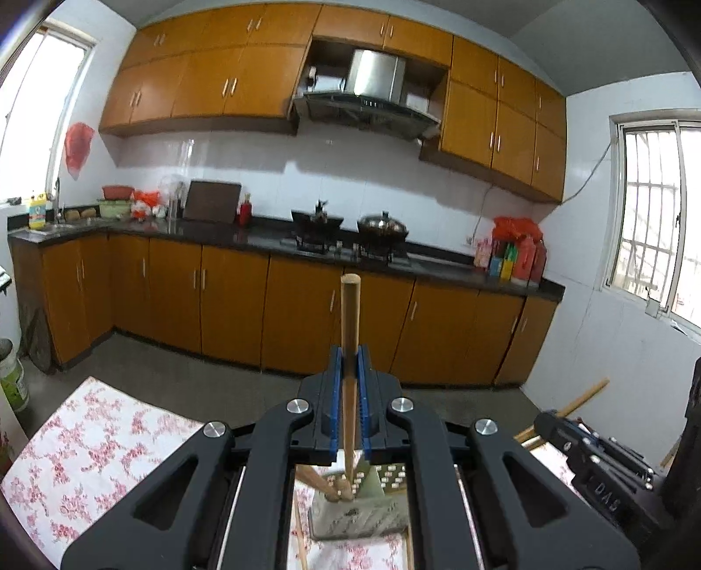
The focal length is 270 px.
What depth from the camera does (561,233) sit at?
156.1 centimetres

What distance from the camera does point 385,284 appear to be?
1.397 metres

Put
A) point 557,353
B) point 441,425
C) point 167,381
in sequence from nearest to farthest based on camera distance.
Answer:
point 441,425, point 167,381, point 557,353

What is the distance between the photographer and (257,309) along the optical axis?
1.380 m

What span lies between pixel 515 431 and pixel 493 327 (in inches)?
27.58

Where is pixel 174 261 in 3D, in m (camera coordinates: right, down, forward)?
(-0.966, -0.133, 1.263)

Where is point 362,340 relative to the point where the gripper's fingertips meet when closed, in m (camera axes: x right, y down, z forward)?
(0.073, 0.268, 1.345)

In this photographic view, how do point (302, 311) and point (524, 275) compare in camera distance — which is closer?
point (302, 311)

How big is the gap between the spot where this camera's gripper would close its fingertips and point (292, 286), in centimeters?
126.5

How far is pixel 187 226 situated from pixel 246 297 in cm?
67.9

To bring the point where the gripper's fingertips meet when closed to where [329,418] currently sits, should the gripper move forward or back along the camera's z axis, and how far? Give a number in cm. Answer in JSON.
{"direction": "back", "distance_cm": 5.8}

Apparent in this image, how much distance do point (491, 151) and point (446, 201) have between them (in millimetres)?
539

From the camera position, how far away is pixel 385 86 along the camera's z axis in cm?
132.9

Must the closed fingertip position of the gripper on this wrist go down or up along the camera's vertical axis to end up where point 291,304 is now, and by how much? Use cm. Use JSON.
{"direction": "down", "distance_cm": 6.8}

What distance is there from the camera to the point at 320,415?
0.245 feet

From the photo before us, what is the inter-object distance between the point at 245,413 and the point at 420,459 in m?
1.369

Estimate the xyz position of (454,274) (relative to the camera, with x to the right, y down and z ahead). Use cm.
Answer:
(62.0, -6.3, 152.6)

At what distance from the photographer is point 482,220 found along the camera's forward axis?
191.1 cm

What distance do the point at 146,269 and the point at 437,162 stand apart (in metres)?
2.011

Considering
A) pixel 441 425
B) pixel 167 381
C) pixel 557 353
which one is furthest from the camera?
pixel 557 353

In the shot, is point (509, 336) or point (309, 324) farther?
point (509, 336)

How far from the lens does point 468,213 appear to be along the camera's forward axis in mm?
1891

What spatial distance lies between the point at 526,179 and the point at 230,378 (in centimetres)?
230.0

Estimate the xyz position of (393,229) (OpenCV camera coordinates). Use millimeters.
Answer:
(251, -316, 1516)

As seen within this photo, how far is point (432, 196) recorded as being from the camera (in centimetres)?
184.3

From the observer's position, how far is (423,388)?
1.660 metres
